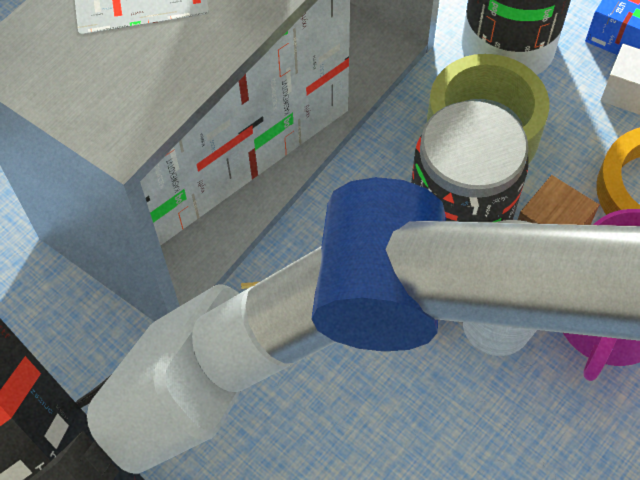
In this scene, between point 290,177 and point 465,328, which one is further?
point 290,177

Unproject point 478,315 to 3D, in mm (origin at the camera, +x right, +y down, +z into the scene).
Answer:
(69, 33, 431)

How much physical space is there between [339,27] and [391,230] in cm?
34.4

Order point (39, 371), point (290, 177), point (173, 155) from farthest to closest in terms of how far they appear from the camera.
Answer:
point (290, 177), point (173, 155), point (39, 371)

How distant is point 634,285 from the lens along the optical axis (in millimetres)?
375

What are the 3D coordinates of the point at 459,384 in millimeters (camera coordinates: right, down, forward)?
(107, 111, 757)

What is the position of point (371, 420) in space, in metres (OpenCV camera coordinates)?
(0.039, 0.136, 0.744)

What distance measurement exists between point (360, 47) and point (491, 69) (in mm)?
127

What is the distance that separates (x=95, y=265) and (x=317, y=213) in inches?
7.45

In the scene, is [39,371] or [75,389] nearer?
[39,371]

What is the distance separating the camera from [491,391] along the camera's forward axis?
754 millimetres

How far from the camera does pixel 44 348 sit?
30.54 inches

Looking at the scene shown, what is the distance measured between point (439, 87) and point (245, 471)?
0.356m

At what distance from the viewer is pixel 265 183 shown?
83.5 cm

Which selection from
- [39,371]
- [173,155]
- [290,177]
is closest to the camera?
[39,371]

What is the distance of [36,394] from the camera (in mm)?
617

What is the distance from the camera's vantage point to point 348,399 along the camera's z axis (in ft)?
2.467

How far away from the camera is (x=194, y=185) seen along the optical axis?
2.550ft

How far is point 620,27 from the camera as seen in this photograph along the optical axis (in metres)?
0.883

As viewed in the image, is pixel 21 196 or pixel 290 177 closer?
pixel 21 196

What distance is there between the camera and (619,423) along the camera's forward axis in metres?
0.740

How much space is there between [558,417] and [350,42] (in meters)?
0.388

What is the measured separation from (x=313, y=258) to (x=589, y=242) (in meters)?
0.145
